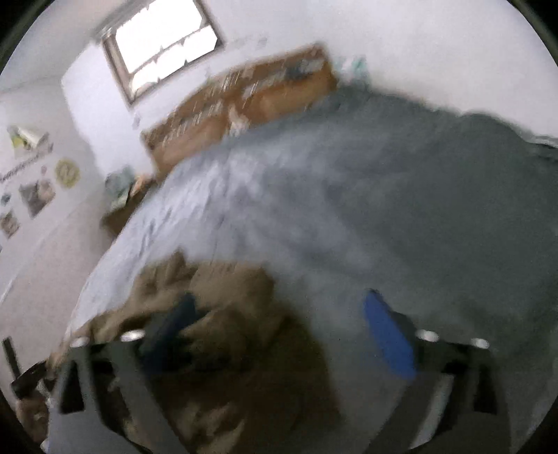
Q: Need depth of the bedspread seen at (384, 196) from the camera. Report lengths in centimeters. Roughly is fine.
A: 39 cm
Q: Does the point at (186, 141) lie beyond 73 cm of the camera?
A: Yep
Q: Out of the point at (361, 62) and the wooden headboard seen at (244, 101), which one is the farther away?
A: The wooden headboard seen at (244, 101)
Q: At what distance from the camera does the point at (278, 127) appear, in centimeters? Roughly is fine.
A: 126 cm
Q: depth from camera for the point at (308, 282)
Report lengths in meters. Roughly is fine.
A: 0.32 m
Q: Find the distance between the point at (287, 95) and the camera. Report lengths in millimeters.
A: 1464 mm
